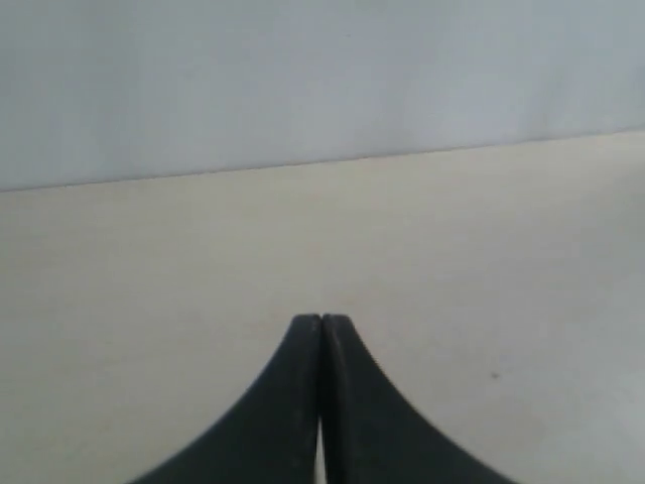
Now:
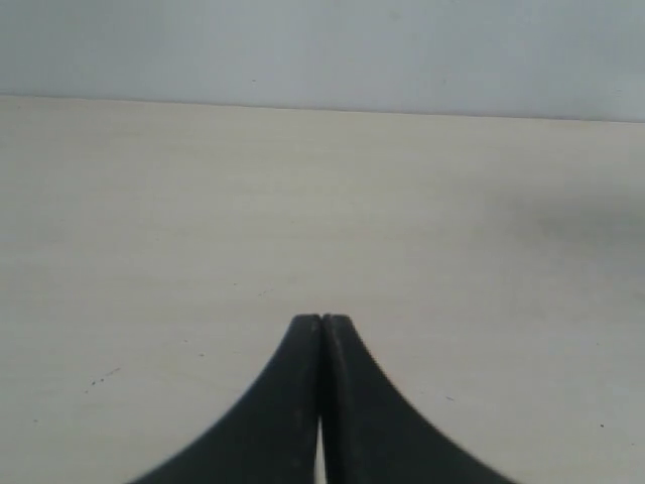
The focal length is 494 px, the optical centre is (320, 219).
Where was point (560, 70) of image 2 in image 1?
[362, 115]
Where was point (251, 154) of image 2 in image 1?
[40, 260]
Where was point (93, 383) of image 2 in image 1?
out of view
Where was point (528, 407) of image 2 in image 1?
out of view
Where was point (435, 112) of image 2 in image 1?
[253, 169]
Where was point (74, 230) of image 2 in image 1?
out of view
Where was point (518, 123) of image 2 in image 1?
[333, 170]
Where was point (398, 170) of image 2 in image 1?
[216, 249]
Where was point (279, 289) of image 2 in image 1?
[76, 449]
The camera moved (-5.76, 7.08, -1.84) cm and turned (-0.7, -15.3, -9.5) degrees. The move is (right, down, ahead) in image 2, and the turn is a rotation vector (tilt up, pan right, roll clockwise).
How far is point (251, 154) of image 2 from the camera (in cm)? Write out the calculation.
In image 1: (40, 260)
Lens distortion: small
Without the rotation = (40, 260) rotated by (0.7, 15.3, 9.5) degrees = (192, 218)
Shift in y = 218 - 154 = 64 px
Pixels from centre = 218 - 219 = -1 px
Depth = (focal length * move down - pixels from centre * move ahead) / shift = (494 * 7.08 - (-1) * (-1.84)) / 64 = (3497.52 - 1.84) / 64 = 3495.68 / 64 = 54.6 cm
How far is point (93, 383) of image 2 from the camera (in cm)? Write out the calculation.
In image 1: out of view, so can't triangulate
Depth by eye ~ 30.6 cm
